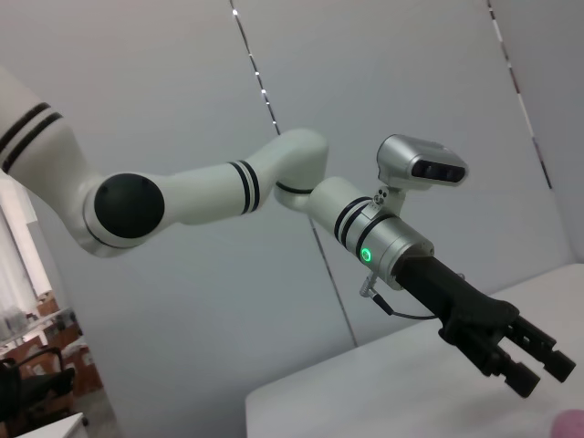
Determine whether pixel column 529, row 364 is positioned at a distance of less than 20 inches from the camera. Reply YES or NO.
NO

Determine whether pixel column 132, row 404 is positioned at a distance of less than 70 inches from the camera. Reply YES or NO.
YES

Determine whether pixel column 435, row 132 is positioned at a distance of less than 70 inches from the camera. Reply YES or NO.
YES

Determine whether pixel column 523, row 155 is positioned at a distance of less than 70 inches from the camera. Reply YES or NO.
YES

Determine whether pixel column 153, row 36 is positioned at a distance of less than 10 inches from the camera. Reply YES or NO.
NO

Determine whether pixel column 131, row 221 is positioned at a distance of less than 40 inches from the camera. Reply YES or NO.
YES

